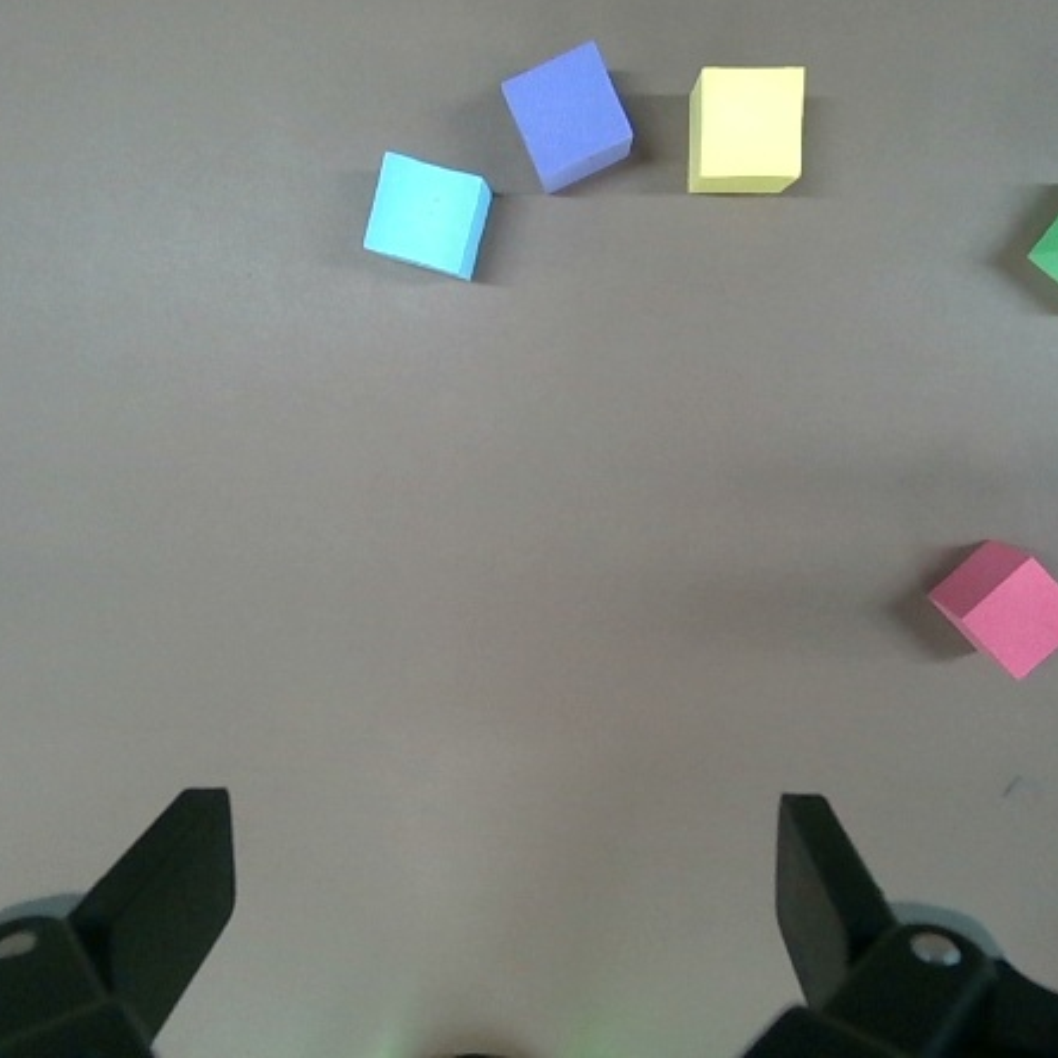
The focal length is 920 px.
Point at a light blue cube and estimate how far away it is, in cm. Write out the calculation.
Position in the image: (429, 212)
Endpoints: (374, 201), (481, 230)
Size in the image = sqrt((481 - 374)^2 + (230 - 201)^2) = 111 px
True size: about 6.7 cm
Distance from the camera = focal length * true size / size in the image = 920 * 6.7 / 111 = 55.5 cm
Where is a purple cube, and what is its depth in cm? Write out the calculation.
Position in the image: (567, 112)
Endpoints: (546, 62), (594, 171)
Size in the image = sqrt((594 - 546)^2 + (171 - 62)^2) = 119 px
True size: about 6.8 cm
Distance from the camera = focal length * true size / size in the image = 920 * 6.8 / 119 = 52.6 cm
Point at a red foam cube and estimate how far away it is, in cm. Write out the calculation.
Position in the image: (999, 595)
Endpoints: (965, 562), (1054, 651)
Size in the image = sqrt((1054 - 965)^2 + (651 - 562)^2) = 126 px
True size: about 7.9 cm
Distance from the camera = focal length * true size / size in the image = 920 * 7.9 / 126 = 57.7 cm
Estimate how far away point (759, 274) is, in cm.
61.8
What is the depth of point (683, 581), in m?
0.65
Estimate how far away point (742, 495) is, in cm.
64.2
